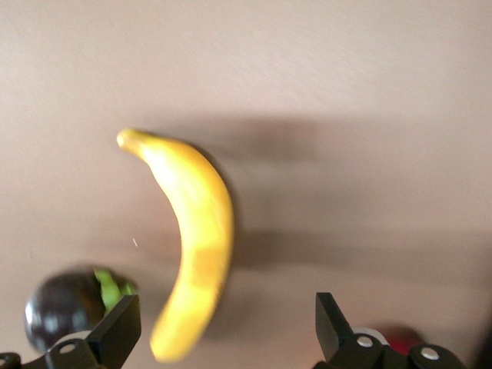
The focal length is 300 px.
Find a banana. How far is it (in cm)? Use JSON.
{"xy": [195, 190], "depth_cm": 19.7}
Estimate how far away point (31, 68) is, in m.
0.214
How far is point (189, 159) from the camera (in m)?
0.200
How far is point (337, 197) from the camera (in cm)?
22.0
